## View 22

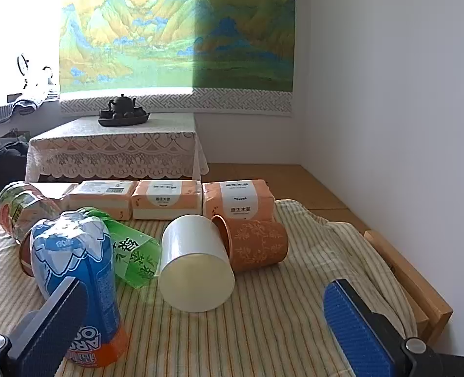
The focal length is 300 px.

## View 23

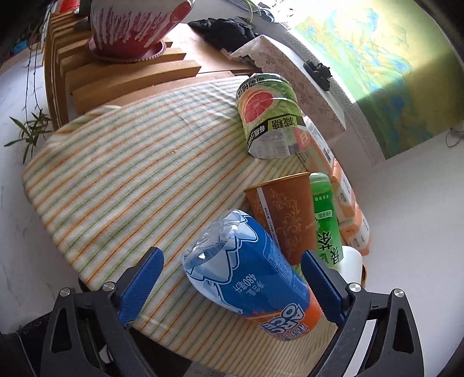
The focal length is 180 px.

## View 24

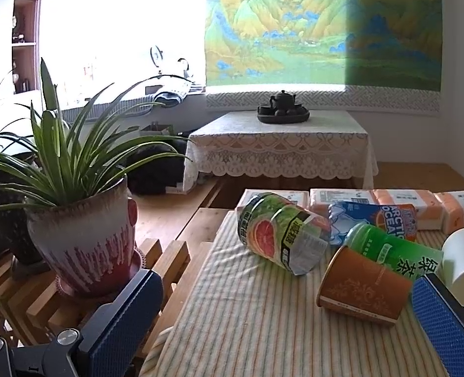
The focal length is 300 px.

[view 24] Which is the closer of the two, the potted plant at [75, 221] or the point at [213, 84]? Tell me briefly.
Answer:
The potted plant at [75, 221] is the nearer one.
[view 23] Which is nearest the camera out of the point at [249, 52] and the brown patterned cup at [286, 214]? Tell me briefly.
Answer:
Should be the brown patterned cup at [286, 214].
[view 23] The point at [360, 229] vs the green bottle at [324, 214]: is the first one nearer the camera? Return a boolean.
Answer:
false
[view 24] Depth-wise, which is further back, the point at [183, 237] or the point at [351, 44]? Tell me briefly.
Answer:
I'd go with the point at [351, 44].
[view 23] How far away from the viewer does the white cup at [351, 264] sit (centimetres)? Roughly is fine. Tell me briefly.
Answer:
Somewhere near 20 centimeters.
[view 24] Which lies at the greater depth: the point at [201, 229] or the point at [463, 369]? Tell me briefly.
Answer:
The point at [201, 229].
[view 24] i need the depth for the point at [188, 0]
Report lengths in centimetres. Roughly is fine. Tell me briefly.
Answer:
Maybe 221 centimeters.
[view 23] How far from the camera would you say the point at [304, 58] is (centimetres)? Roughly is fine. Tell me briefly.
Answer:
The camera is 107 centimeters from the point at [304, 58].
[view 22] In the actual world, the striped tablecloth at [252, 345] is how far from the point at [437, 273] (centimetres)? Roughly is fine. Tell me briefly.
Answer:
It's about 83 centimeters.
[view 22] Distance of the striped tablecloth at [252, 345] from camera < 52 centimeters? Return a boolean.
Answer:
true
